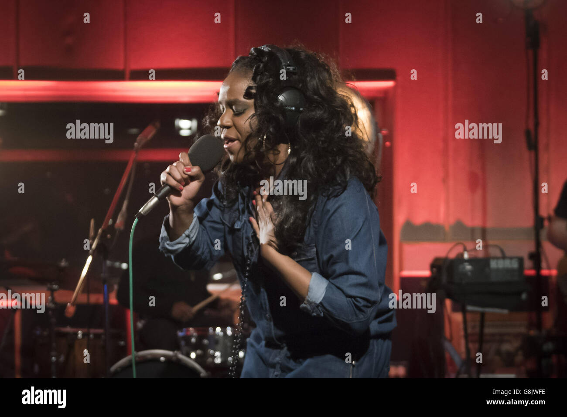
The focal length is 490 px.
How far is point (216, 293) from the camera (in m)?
2.98
